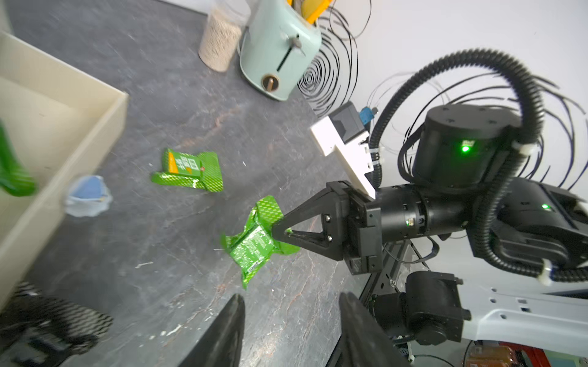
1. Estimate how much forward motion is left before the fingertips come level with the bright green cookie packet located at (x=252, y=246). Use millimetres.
107
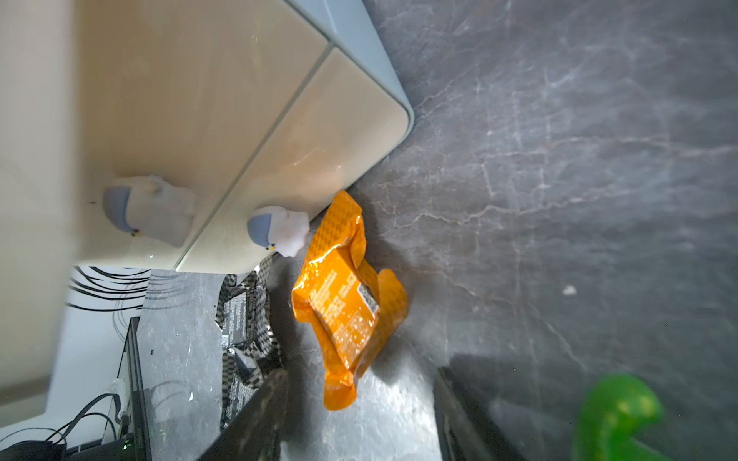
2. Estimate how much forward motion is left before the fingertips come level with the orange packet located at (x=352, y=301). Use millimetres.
24
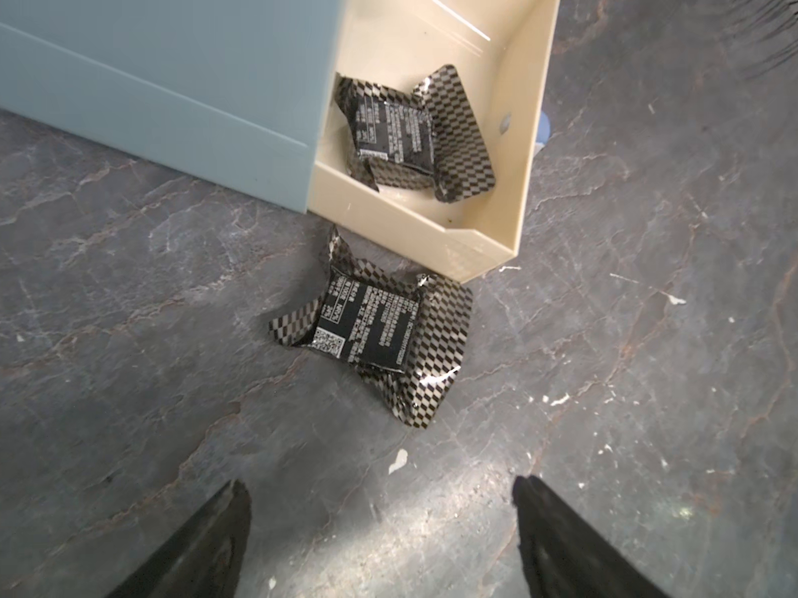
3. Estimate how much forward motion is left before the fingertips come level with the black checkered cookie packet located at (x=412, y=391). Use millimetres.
55
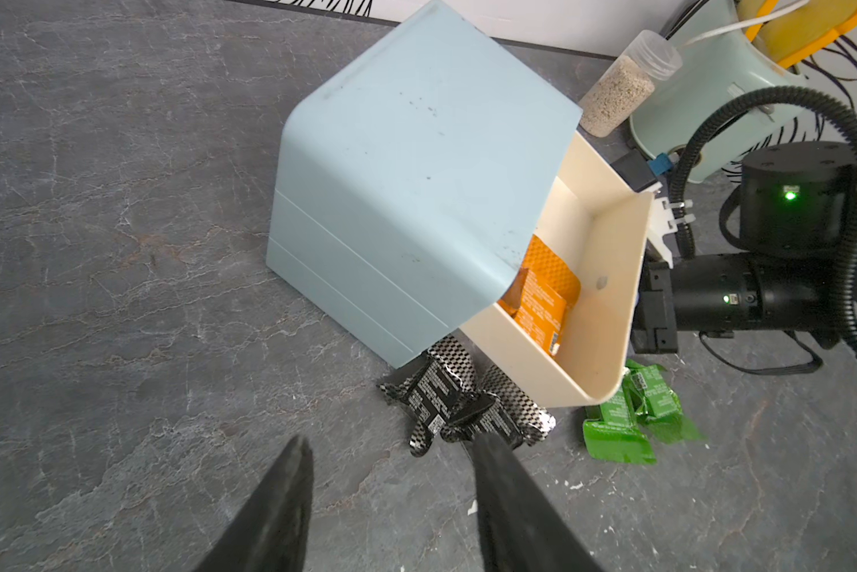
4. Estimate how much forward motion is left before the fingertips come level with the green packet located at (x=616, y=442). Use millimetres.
160
